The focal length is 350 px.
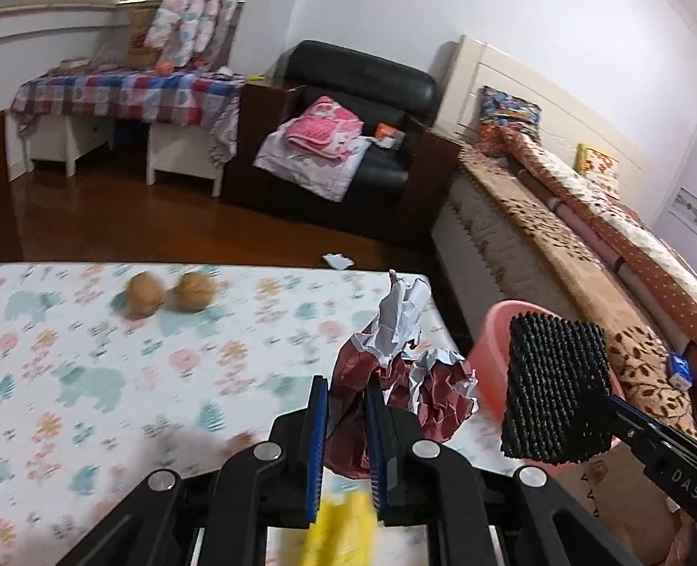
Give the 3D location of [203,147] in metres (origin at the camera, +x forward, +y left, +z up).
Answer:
(1.322, 0.622, 0.587)

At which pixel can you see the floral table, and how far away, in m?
(69, 367), 0.199 m

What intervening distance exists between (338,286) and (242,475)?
0.31 meters

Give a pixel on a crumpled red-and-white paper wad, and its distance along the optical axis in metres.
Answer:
[406,361], 0.130 metres

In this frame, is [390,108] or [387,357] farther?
[390,108]

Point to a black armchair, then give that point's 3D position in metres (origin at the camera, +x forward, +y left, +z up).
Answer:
[350,125], at (1.392, -0.010, 0.681)

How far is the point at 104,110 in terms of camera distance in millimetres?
1115

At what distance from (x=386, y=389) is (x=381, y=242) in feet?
4.67

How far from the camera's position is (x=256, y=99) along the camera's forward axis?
3.840 feet

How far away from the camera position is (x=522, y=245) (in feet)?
2.84

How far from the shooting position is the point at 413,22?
4.996 ft

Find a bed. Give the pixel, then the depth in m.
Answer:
(602, 266), 0.756 m

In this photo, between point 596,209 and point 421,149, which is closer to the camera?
point 596,209

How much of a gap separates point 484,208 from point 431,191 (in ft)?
1.07

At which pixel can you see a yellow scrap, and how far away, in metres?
[333, 563], 0.142 metres

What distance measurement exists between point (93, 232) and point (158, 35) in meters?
0.92

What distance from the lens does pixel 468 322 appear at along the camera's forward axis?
3.477 feet

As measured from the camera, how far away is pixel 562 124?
1.68m

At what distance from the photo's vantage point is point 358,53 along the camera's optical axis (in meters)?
1.56

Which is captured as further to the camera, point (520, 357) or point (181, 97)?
point (181, 97)

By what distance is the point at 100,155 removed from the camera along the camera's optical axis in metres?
1.53

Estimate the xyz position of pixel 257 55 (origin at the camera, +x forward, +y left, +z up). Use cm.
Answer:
(155.1, 49.1, 124.4)
